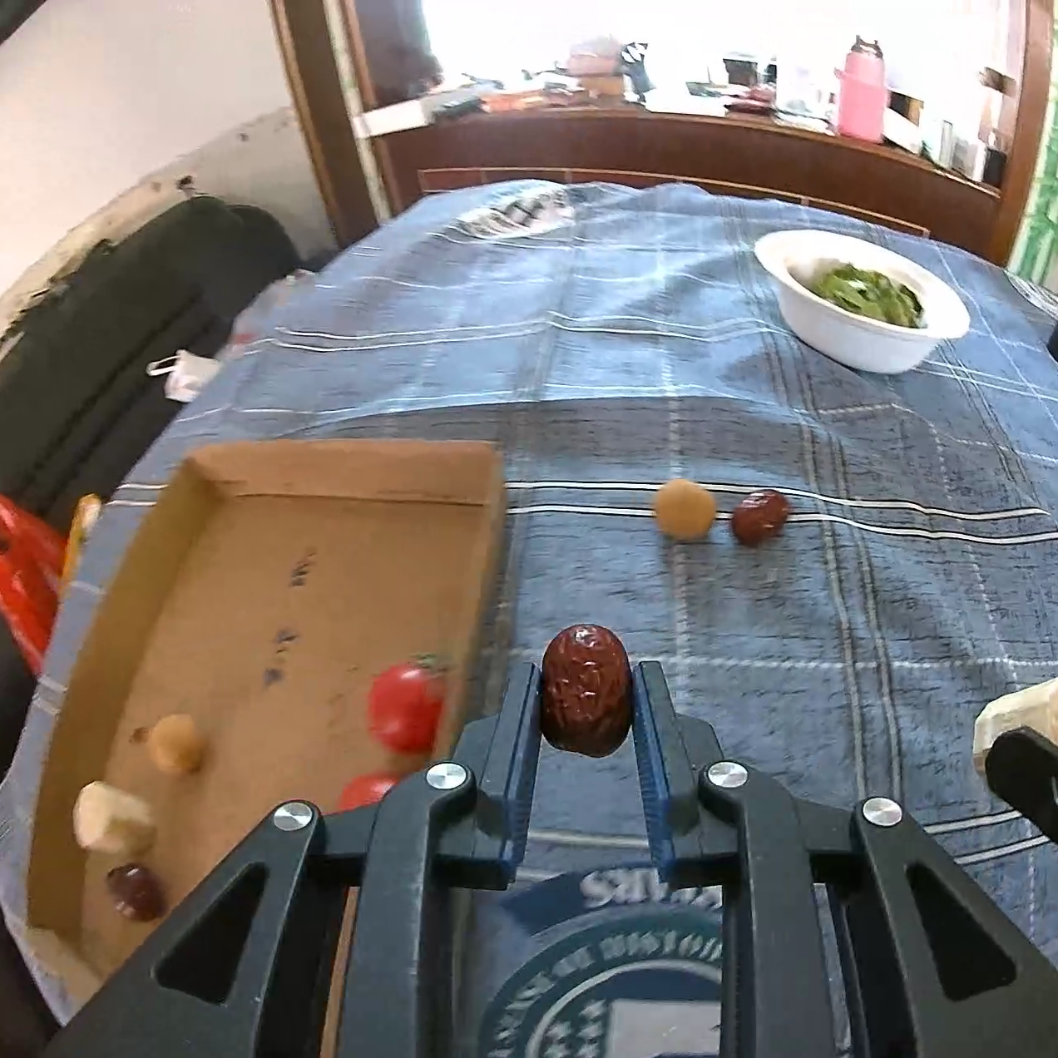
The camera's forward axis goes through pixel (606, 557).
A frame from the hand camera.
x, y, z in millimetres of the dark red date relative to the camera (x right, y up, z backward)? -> (1, -35, -110)
